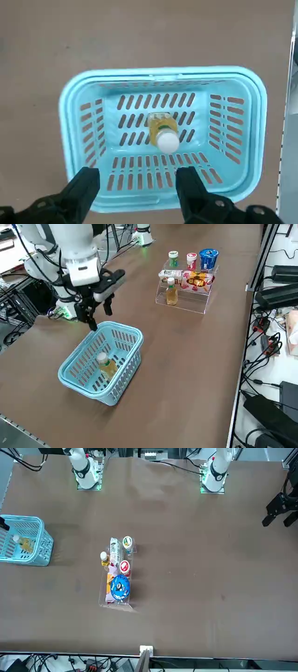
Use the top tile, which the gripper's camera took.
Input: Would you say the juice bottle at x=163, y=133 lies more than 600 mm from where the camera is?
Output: No
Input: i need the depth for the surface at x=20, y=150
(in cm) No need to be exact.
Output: About 45 cm
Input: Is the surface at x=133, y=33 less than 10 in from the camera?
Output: No
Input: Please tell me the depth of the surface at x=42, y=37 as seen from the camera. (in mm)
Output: About 413 mm
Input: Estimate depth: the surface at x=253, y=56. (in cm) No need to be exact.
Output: About 45 cm
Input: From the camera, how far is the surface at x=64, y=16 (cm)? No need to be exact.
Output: About 41 cm
